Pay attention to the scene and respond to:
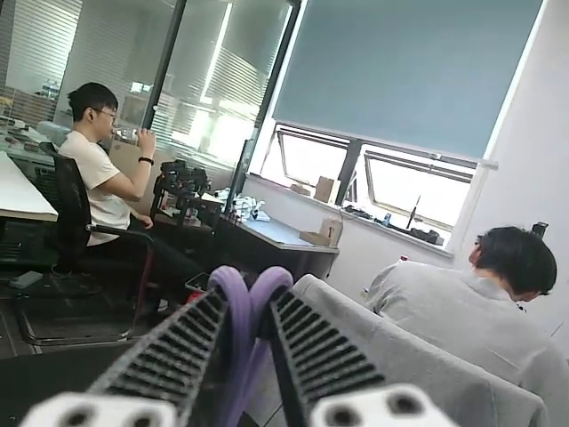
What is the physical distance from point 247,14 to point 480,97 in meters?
1.997

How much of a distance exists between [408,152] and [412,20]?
0.852 m

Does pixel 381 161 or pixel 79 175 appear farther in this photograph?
pixel 381 161

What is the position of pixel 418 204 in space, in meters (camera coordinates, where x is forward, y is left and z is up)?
(2.475, -0.856, 0.033)

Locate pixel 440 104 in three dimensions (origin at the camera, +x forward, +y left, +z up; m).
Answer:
(2.355, -0.942, 0.613)

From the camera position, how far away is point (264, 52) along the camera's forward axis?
345.0 centimetres

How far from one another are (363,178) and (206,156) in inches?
52.10

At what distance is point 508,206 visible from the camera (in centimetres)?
202.3

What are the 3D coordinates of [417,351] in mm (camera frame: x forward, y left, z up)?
(672, -230, -237)

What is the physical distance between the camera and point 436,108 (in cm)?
236.9

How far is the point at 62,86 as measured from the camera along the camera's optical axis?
265.2 cm

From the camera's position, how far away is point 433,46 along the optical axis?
8.022 feet

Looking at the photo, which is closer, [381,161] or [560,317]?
[560,317]

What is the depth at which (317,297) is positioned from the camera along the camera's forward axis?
0.794 meters

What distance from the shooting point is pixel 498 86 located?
215.3 centimetres

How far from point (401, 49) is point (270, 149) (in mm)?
1298

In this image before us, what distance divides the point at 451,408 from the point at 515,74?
2.036 m

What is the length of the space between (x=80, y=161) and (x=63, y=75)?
3.889 ft

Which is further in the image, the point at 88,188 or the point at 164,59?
the point at 164,59

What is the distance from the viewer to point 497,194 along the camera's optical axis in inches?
81.40

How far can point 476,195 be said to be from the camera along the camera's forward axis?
214.0 cm
